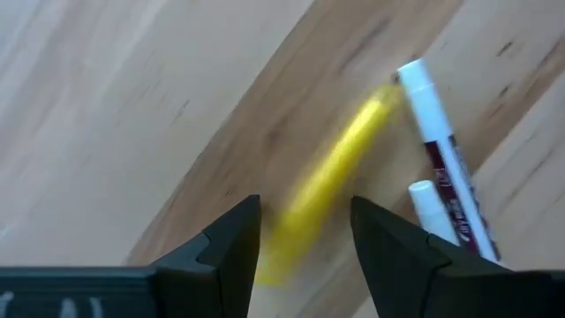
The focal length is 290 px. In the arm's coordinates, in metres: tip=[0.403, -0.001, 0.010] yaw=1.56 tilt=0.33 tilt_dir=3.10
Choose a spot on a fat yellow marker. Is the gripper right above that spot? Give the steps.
Fat yellow marker: at (297, 229)
Where the gripper would land: (311, 212)
Error right in the image ≈ -0.006 m
Error up in the image ≈ -0.007 m
Image right, in the arm's axes = (cos(yaw), sin(yaw)) = (cos(1.56), sin(1.56)) = (0.011, 1.000)
Image up, in the arm's axes = (-sin(yaw), cos(yaw)) = (-1.000, 0.011)
Move = error right × image right + error up × image up = -0.006 × (0.011, 1.000) + (-0.007) × (-1.000, 0.011) = (0.007, -0.006) m
Target = tip + move = (0.403, -0.001) + (0.007, -0.006) = (0.410, -0.007) m
Distance to move = √(0.007² + (-0.006)²) = 0.009 m
Lined up (within 0.02 m)? 0.009 < 0.02, so yes
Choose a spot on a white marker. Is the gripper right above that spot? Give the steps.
White marker: at (455, 189)
Where the gripper would land: (311, 212)
Error right in the image ≈ 0.051 m
Error up in the image ≈ 0.010 m
Image right, in the arm's axes = (cos(yaw), sin(yaw)) = (cos(1.56), sin(1.56)) = (0.011, 1.000)
Image up, in the arm's axes = (-sin(yaw), cos(yaw)) = (-1.000, 0.011)
Move = error right × image right + error up × image up = 0.051 × (0.011, 1.000) + 0.010 × (-1.000, 0.011) = (-0.009, 0.051) m
Target = tip + move = (0.403, -0.001) + (-0.009, 0.051) = (0.394, 0.050) m
Distance to move = √((-0.009)² + 0.051²) = 0.052 m
Lined up (within 0.02 m)? 0.052 ≥ 0.02, so no
